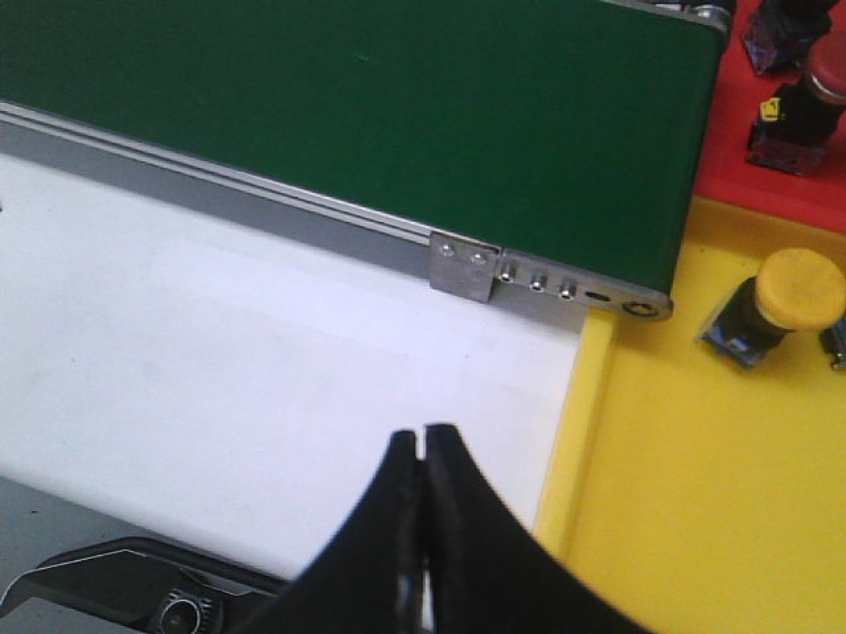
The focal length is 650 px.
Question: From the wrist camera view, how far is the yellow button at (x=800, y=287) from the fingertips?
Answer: Looks like 23.4 cm.

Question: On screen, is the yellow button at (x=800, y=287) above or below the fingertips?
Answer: The yellow button at (x=800, y=287) appears above the fingertips in the frame.

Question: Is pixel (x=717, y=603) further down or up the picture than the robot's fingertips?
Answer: Pixel (x=717, y=603) is further down in the picture.

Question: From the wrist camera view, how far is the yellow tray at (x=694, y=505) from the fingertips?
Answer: Looks like 25.5 cm.

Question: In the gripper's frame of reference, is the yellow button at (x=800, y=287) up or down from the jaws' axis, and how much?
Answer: It's 2.2 cm down in the gripper's frame.

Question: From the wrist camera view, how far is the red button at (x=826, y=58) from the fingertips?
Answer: Looks like 32.1 cm.

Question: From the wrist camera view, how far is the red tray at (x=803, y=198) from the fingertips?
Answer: Looks like 35.5 cm.

